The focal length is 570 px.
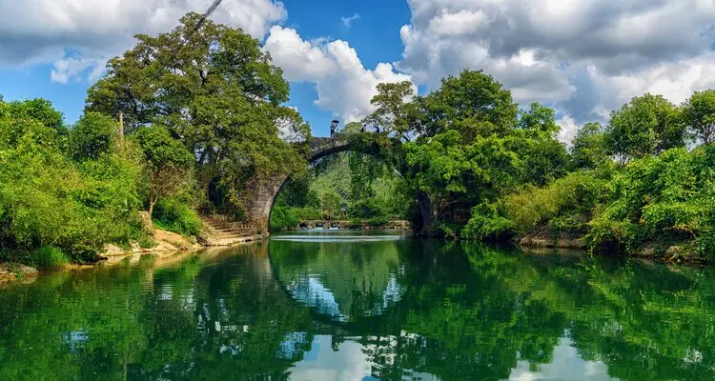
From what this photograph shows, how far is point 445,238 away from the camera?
33281 millimetres

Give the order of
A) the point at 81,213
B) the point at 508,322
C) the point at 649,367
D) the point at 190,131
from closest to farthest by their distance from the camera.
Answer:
the point at 649,367 → the point at 508,322 → the point at 81,213 → the point at 190,131

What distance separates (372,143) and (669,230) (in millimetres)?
19590

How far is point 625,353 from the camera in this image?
6.52 m

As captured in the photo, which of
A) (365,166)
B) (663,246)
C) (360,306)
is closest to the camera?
(360,306)

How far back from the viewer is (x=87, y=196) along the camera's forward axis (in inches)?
634

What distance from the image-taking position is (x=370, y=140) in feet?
113

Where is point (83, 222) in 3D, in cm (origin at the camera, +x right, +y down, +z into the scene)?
(-692, 81, 1430)

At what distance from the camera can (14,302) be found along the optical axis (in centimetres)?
941

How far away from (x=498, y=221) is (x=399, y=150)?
9.13 meters

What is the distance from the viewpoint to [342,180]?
7450 centimetres

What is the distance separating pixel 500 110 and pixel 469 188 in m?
5.39

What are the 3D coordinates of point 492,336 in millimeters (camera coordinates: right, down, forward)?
(1749, 1897, 7344)

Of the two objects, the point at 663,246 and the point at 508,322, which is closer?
the point at 508,322

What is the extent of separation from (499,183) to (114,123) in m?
18.5

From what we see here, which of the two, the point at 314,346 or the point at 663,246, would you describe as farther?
the point at 663,246

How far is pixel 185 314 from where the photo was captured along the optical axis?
28.6 feet

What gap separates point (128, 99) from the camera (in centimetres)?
2695

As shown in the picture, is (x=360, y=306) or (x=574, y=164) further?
(x=574, y=164)

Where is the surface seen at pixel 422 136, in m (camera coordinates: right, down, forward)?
(3.97, -3.28, 34.47)

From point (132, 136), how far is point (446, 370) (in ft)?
67.0

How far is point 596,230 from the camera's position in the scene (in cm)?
2008

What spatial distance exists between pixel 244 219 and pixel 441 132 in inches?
499
